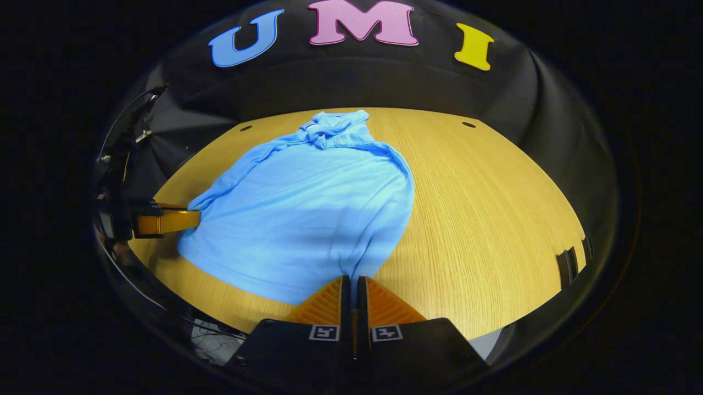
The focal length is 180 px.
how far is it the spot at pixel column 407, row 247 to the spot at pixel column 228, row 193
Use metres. 0.270 m
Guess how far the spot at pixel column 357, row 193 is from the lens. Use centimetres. 22.3 cm
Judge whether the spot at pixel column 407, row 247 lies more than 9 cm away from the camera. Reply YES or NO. YES
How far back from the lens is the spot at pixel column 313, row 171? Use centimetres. 26.3 cm
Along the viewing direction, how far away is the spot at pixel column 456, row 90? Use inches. 18.0 in
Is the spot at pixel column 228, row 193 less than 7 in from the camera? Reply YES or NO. NO
